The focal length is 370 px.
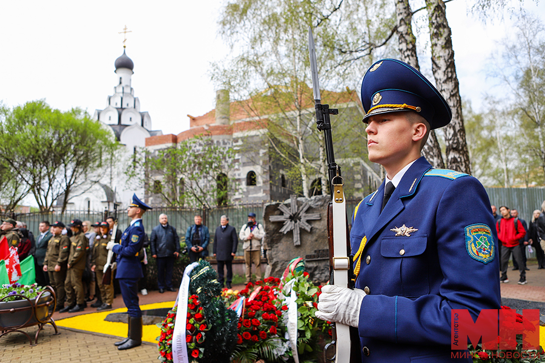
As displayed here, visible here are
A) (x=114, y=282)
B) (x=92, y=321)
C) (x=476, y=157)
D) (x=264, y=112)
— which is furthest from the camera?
(x=476, y=157)

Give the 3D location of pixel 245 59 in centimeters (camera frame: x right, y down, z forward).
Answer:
(-107, -484, 1485)

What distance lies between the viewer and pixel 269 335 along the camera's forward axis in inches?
155

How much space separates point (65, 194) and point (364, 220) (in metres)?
26.6

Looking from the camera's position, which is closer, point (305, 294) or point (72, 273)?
point (305, 294)

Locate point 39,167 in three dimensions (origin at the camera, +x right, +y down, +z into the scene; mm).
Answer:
(-14149, -863, 22688)

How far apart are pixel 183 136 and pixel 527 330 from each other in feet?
82.3

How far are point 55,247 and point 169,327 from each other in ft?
20.7

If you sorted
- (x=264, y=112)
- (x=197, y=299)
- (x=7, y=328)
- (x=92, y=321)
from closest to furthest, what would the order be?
1. (x=197, y=299)
2. (x=7, y=328)
3. (x=92, y=321)
4. (x=264, y=112)

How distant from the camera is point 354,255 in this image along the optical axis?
67.9 inches

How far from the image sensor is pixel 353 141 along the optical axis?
1698 cm

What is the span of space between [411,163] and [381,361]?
0.83 metres

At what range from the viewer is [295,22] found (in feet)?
44.5

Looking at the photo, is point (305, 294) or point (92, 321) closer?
point (305, 294)

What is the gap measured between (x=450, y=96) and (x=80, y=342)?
23.3 ft

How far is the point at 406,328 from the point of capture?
133 centimetres

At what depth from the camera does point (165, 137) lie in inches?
1087

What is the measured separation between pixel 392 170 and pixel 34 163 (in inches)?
990

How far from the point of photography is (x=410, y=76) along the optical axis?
1.66m

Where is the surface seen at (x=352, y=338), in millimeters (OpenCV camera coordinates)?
(322, 636, 1516)

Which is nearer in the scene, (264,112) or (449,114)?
(449,114)

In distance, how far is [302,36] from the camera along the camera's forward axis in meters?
14.1

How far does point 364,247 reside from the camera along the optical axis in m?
1.63
